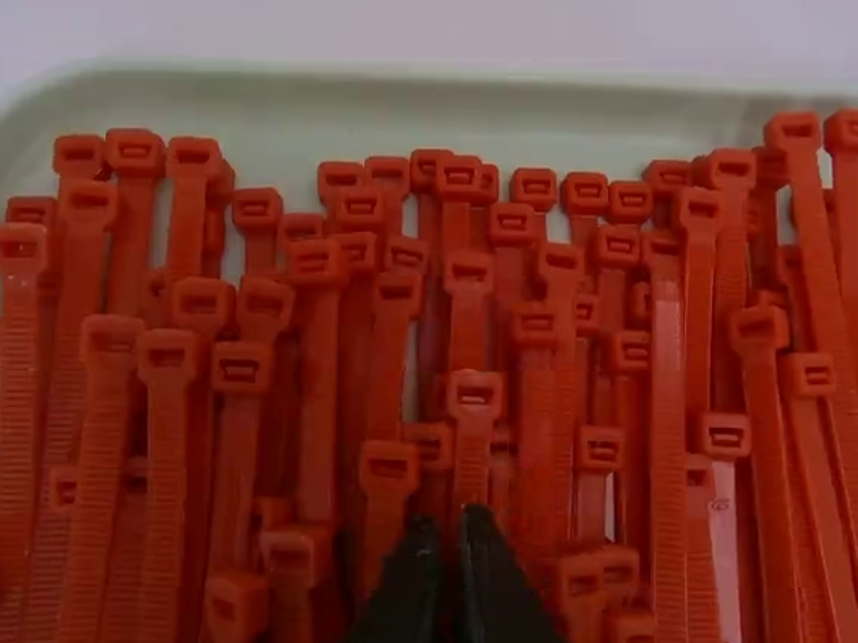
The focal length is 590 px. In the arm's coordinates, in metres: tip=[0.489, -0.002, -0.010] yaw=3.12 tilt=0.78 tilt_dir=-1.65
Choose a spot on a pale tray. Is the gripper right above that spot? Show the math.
Pale tray: pixel (405, 103)
Going straight down, the gripper lands at: (450, 541)
Error right in the picture ≈ -0.009 m
Error up in the picture ≈ 0.088 m
Picture right, in the arm's axes = (cos(yaw), sin(yaw)) = (cos(3.12), sin(3.12)) = (-1.000, 0.022)
Picture up, in the arm's axes = (-sin(yaw), cos(yaw)) = (-0.022, -1.000)
Move = error right × picture right + error up × picture up = -0.009 × (-1.000, 0.022) + 0.088 × (-0.022, -1.000) = (0.007, -0.088) m
Goal = tip + move = (0.489, -0.002) + (0.007, -0.088) = (0.496, -0.090) m
Length of the move = √(0.007² + (-0.088)²) = 0.088 m
Lined up (within 0.02 m)? 0.088 ≥ 0.02, so no
